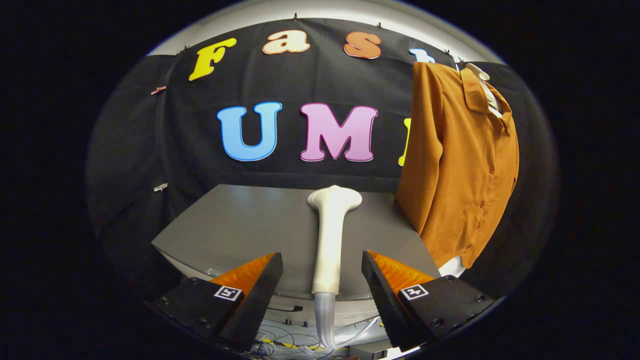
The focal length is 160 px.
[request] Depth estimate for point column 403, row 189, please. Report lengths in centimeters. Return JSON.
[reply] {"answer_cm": 34.7}
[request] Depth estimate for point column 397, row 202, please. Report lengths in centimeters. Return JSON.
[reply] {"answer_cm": 38.6}
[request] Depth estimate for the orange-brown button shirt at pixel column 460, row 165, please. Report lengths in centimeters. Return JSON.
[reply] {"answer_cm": 23.8}
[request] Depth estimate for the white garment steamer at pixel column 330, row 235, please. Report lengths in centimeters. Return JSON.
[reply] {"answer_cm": 25.9}
